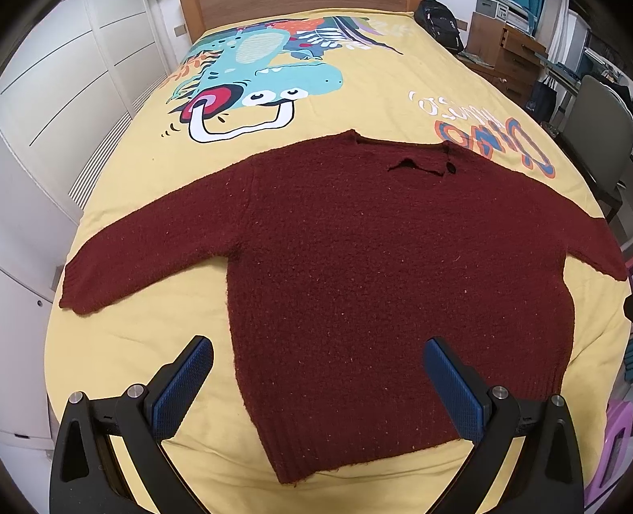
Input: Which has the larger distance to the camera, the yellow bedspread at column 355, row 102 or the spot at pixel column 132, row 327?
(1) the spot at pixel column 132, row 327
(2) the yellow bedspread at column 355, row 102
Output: 2
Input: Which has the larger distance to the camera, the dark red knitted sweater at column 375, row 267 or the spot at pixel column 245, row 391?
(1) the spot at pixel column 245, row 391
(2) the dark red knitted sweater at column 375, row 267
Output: 2
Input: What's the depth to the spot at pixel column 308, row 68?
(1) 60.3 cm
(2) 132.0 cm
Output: 1
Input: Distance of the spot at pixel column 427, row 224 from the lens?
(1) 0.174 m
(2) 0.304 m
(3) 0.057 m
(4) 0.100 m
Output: 2
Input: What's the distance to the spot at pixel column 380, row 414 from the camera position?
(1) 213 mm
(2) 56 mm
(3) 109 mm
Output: 1
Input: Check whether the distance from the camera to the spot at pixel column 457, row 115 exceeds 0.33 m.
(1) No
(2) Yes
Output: 2
